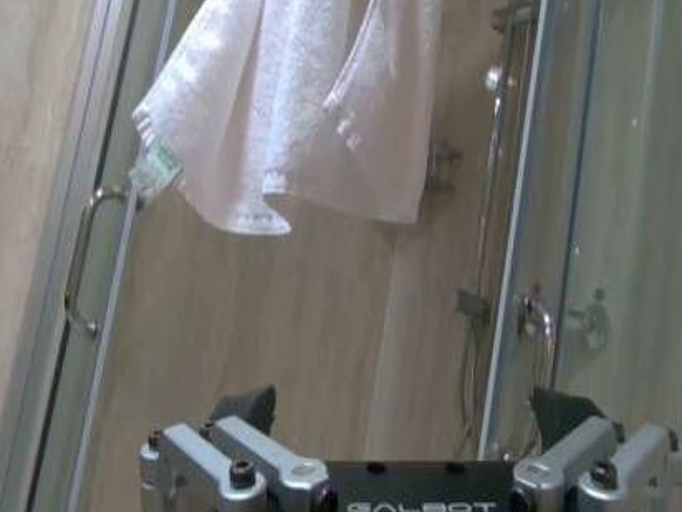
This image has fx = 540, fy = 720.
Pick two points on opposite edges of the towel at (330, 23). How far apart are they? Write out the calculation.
Physical size ≈ 25.0 cm
Opposite edges: (202, 5), (439, 39)
Size in the image = sqrt((439 - 202)^2 + (39 - 5)^2) = 239 px
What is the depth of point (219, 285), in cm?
129.1
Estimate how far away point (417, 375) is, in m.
1.416
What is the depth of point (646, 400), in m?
0.885
